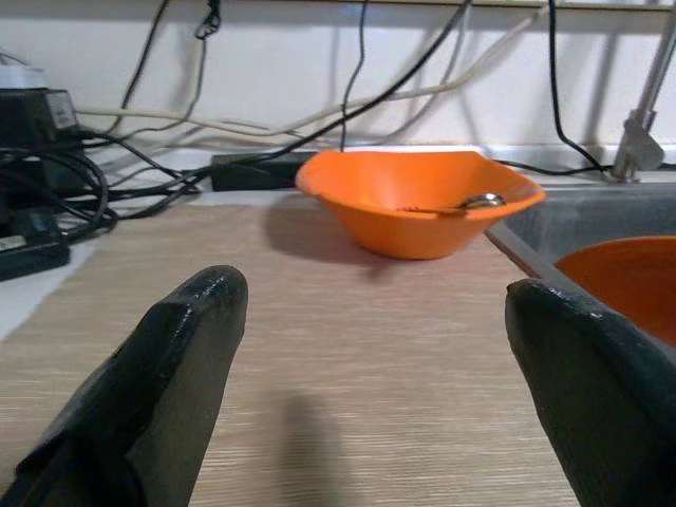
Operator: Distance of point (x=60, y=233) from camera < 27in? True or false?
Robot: True.
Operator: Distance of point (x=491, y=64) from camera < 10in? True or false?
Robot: False.
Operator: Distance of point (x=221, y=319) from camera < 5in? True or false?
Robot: True.
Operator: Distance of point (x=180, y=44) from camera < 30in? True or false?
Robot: True.
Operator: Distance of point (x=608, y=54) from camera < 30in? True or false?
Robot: True.
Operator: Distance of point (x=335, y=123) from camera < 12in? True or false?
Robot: False.
